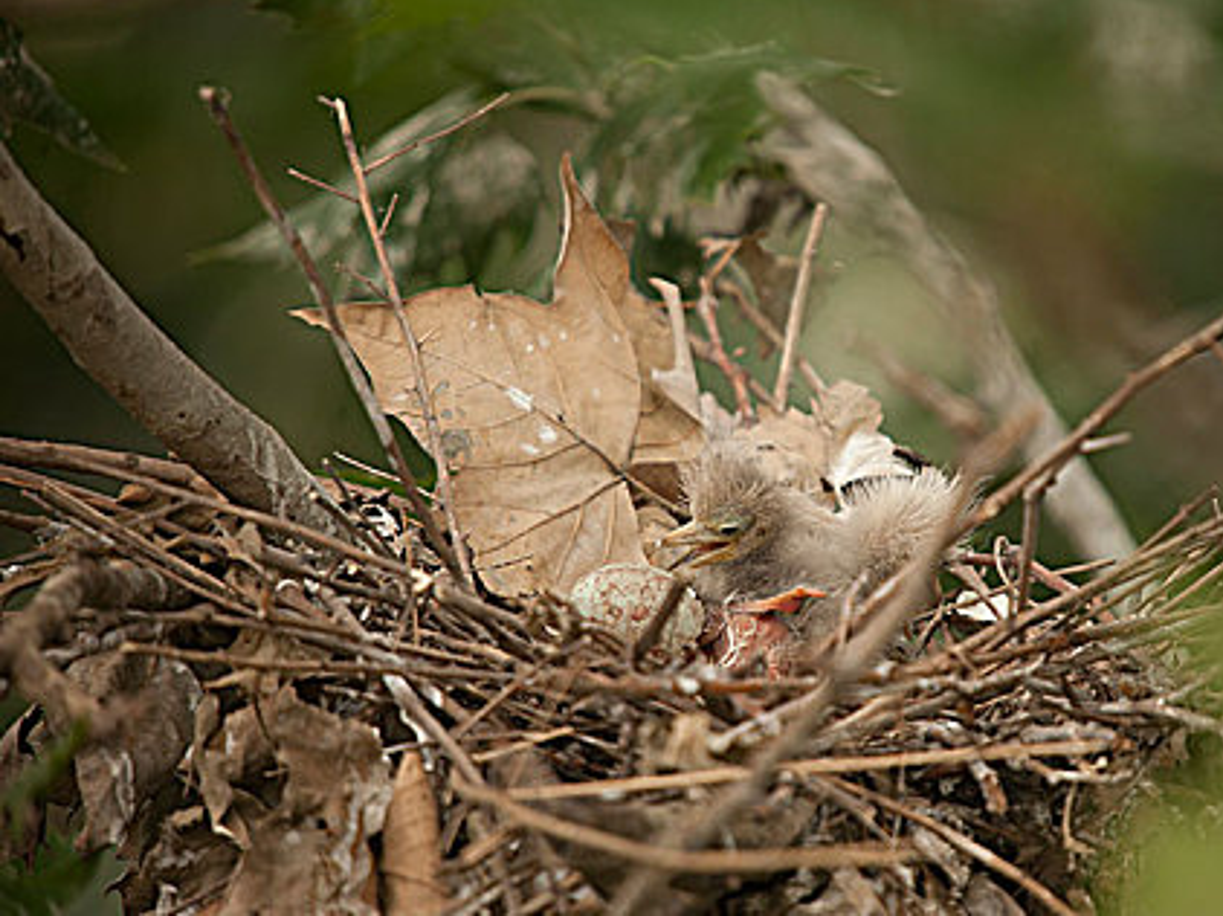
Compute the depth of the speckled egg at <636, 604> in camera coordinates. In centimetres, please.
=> 49
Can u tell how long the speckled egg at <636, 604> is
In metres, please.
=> 0.03
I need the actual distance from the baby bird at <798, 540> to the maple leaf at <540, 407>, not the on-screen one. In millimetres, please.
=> 74
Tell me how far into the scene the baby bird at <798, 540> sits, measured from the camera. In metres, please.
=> 0.54
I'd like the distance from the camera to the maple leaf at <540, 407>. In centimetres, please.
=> 53
